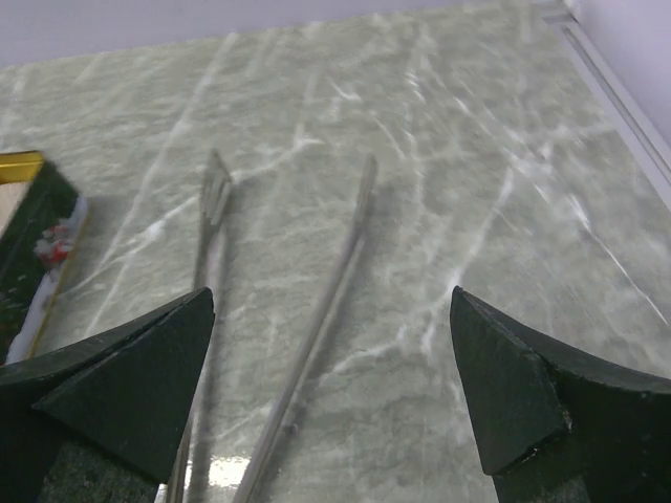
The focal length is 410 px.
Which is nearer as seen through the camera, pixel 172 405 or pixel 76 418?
pixel 76 418

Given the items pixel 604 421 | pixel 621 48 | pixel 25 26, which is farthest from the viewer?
pixel 25 26

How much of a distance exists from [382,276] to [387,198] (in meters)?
0.066

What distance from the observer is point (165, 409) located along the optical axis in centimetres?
11.2

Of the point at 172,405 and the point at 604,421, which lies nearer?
the point at 604,421

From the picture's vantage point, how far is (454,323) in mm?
144

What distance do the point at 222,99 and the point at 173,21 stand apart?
137 millimetres

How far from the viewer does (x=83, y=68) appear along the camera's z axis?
1.480ft

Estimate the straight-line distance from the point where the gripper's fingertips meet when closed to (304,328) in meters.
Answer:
0.112

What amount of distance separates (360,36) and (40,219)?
0.340 meters

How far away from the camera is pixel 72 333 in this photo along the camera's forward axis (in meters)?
0.269

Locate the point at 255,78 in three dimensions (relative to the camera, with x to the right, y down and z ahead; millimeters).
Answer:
(-88, -171, 408)

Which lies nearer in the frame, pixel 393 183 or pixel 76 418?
pixel 76 418

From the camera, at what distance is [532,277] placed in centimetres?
26.1

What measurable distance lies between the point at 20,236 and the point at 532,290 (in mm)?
325

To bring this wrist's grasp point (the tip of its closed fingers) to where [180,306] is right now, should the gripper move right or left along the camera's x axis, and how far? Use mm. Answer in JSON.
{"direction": "left", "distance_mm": 44}

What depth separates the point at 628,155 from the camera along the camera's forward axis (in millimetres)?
309

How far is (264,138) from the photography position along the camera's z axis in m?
0.357

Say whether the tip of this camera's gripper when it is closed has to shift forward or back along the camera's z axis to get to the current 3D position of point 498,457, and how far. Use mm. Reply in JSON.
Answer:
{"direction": "back", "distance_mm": 47}

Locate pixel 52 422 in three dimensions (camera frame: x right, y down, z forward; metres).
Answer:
(-0.050, 0.030, 0.070)

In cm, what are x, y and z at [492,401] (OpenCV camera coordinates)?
(3.9, 4.0, 10.6)

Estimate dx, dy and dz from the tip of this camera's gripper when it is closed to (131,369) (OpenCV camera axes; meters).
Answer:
(-0.044, 0.010, -0.054)

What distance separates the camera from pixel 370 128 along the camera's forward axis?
1.153ft

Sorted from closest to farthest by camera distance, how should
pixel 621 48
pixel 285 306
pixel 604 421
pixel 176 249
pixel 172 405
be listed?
pixel 604 421 < pixel 172 405 < pixel 285 306 < pixel 176 249 < pixel 621 48

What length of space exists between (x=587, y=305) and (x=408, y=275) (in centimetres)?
10.9

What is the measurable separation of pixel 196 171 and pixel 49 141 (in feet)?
0.537

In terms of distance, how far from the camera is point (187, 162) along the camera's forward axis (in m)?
0.349
